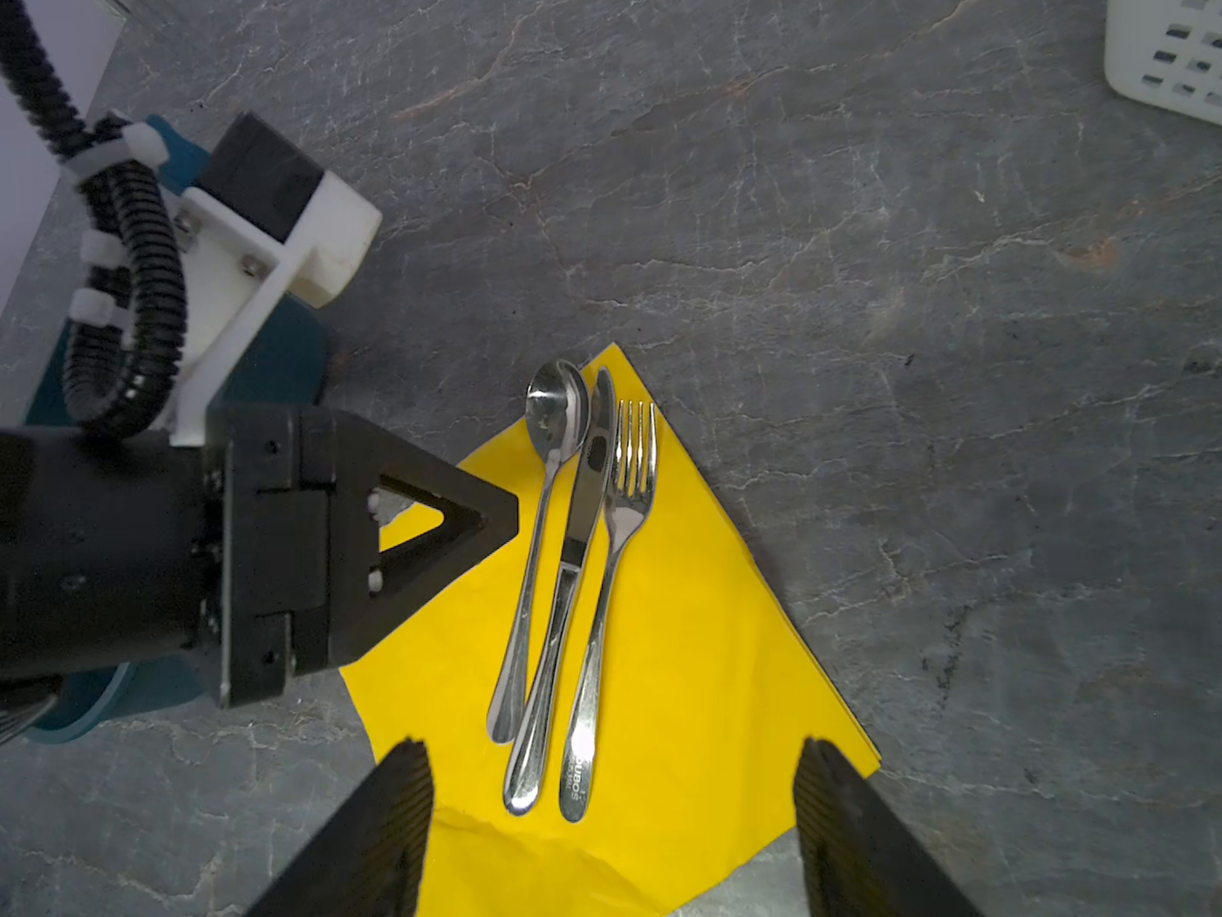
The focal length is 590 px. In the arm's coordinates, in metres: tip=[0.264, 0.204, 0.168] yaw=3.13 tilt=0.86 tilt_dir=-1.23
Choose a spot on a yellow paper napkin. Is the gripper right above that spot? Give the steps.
Yellow paper napkin: pixel (541, 887)
Going straight down, the gripper lands at: (746, 699)
Gap right in the picture ≈ -0.086 m
Gap up in the picture ≈ -0.067 m
Picture right, in the arm's axes = (cos(yaw), sin(yaw)) = (cos(3.13), sin(3.13)) = (-1.000, 0.012)
Picture up, in the arm's axes = (-sin(yaw), cos(yaw)) = (-0.012, -1.000)
Move = gap right * picture right + gap up * picture up = -0.086 * (-1.000, 0.012) + (-0.067) * (-0.012, -1.000) = (0.087, 0.066) m
Target = tip + move = (0.264, 0.204) + (0.087, 0.066) = (0.351, 0.270) m
Length of the move = sqrt(0.087^2 + 0.066^2) = 0.109 m
Lined up (within 0.02 m)? 0.109 >= 0.02, so no
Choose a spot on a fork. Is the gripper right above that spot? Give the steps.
Fork: pixel (628, 491)
Going straight down, the gripper lands at: (746, 699)
Gap right in the picture ≈ -0.047 m
Gap up in the picture ≈ 0.081 m
Picture right, in the arm's axes = (cos(yaw), sin(yaw)) = (cos(3.13), sin(3.13)) = (-1.000, 0.012)
Picture up, in the arm's axes = (-sin(yaw), cos(yaw)) = (-0.012, -1.000)
Move = gap right * picture right + gap up * picture up = -0.047 * (-1.000, 0.012) + 0.081 * (-0.012, -1.000) = (0.046, -0.082) m
Target = tip + move = (0.264, 0.204) + (0.046, -0.082) = (0.310, 0.122) m
Length of the move = sqrt(0.046^2 + (-0.082)^2) = 0.094 m
Lined up (within 0.02 m)? 0.094 >= 0.02, so no
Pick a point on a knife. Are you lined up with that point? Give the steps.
Knife: pixel (529, 756)
Going straight down, the gripper lands at: (746, 699)
Gap right in the picture ≈ -0.094 m
Gap up in the picture ≈ -0.024 m
Picture right, in the arm's axes = (cos(yaw), sin(yaw)) = (cos(3.13), sin(3.13)) = (-1.000, 0.012)
Picture up, in the arm's axes = (-sin(yaw), cos(yaw)) = (-0.012, -1.000)
Move = gap right * picture right + gap up * picture up = -0.094 * (-1.000, 0.012) + (-0.024) * (-0.012, -1.000) = (0.094, 0.023) m
Target = tip + move = (0.264, 0.204) + (0.094, 0.023) = (0.358, 0.227) m
Length of the move = sqrt(0.094^2 + 0.023^2) = 0.097 m
Lined up (within 0.02 m)? 0.097 >= 0.02, so no
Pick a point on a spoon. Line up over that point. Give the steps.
Spoon: pixel (558, 397)
Going straight down, the gripper lands at: (746, 699)
Gap right in the picture ≈ -0.084 m
Gap up in the picture ≈ 0.130 m
Picture right, in the arm's axes = (cos(yaw), sin(yaw)) = (cos(3.13), sin(3.13)) = (-1.000, 0.012)
Picture up, in the arm's axes = (-sin(yaw), cos(yaw)) = (-0.012, -1.000)
Move = gap right * picture right + gap up * picture up = -0.084 * (-1.000, 0.012) + 0.130 * (-0.012, -1.000) = (0.082, -0.131) m
Target = tip + move = (0.264, 0.204) + (0.082, -0.131) = (0.346, 0.073) m
Length of the move = sqrt(0.082^2 + (-0.131)^2) = 0.155 m
Lined up before the move (within 0.02 m)? 0.155 >= 0.02, so no
